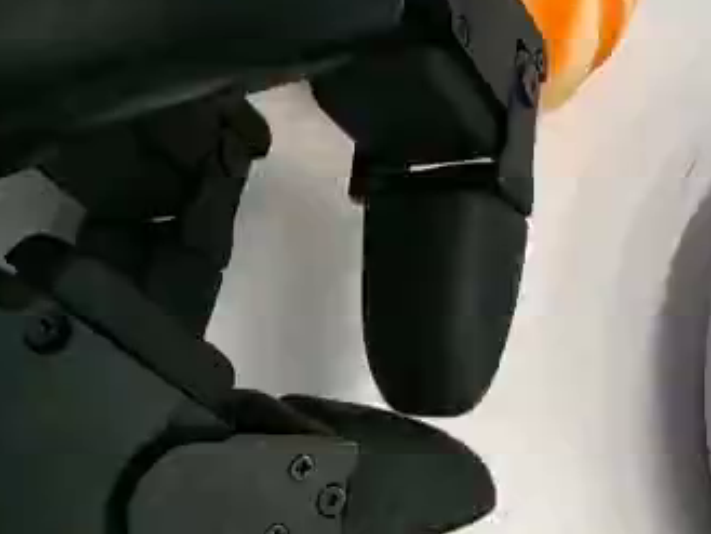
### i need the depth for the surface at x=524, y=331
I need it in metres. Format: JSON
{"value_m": 0.204}

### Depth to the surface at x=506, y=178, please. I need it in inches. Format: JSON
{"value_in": 5.0}

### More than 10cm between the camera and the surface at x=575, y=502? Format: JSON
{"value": true}

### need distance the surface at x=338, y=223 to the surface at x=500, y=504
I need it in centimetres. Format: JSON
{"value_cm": 7.4}

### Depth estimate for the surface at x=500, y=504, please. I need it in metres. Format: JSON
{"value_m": 0.193}

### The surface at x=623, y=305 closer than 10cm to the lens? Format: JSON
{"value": false}

